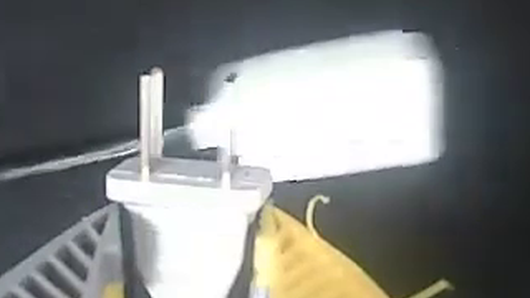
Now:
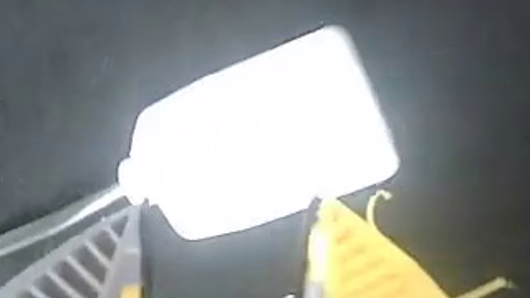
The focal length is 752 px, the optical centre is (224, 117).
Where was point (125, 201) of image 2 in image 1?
[192, 141]
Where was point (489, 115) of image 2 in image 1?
[500, 134]
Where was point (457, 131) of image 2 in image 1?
[472, 142]
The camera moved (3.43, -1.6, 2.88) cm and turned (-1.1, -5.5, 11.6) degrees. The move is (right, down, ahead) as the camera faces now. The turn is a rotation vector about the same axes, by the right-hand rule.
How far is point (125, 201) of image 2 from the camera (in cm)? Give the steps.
Same point in image 1: (192, 141)
Lens distortion: small
Without the rotation = (192, 141) rotated by (1.1, 5.5, -11.6) degrees = (268, 125)
Shift in x = 268 - 125 = 143 px
Pixels from centre = 268 - 224 = 44 px
Depth = (focal length × move right - pixels from centre × move ahead) / shift = (752 × 3.43 - 44 × 2.88) / 143 = (2579.36 - 126.72) / 143 = 2452.64 / 143 = 17.2 cm
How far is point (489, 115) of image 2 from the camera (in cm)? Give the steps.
Same point in image 1: (500, 134)
Lens distortion: small
Without the rotation = (500, 134) rotated by (1.1, 5.5, -11.6) degrees = (581, 54)
Shift in x = 581 - 489 = 92 px
Pixels from centre = 581 - 224 = 357 px
Depth = (focal length × move right - pixels from centre × move ahead) / shift = (752 × 3.43 - 357 × 2.88) / 92 = (2579.36 - 1028.16) / 92 = 1551.2 / 92 = 16.9 cm
